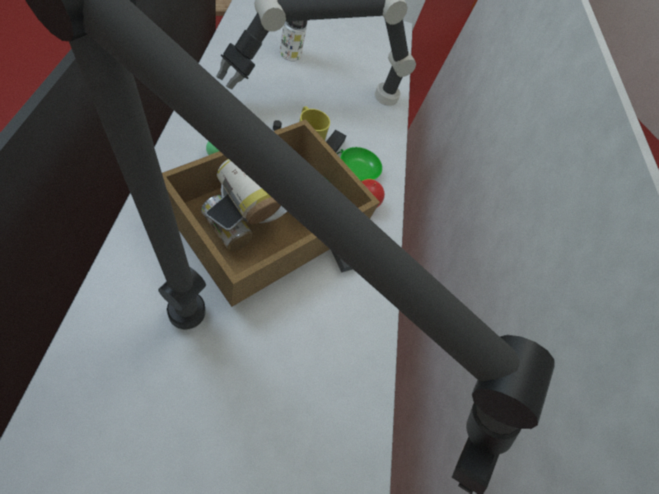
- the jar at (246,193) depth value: 82.1cm.
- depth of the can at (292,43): 127.2cm.
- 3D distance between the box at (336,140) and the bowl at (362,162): 10.0cm.
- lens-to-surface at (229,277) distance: 76.8cm.
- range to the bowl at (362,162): 116.9cm.
